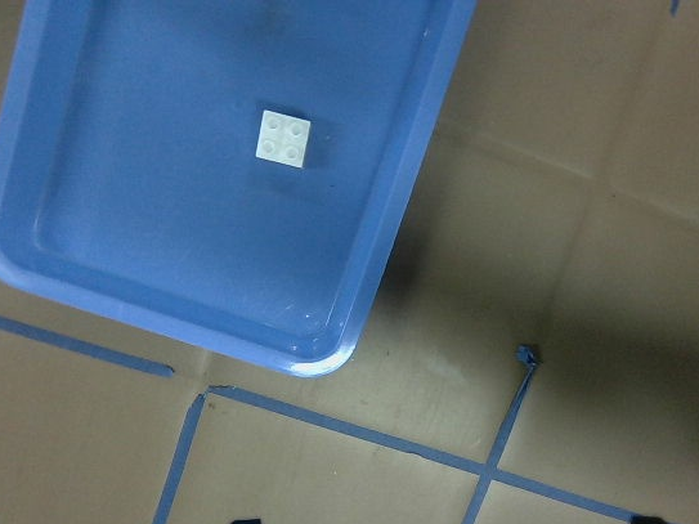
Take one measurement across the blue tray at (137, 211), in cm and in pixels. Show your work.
True size ≈ 25.9 cm
Edge pixels: (11, 71), (408, 195)
Size in the image = √((408 - 11)² + (195 - 71)²) = 416 px
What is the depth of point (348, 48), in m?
0.42
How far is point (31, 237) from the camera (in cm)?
41.6
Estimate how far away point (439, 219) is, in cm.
45.3
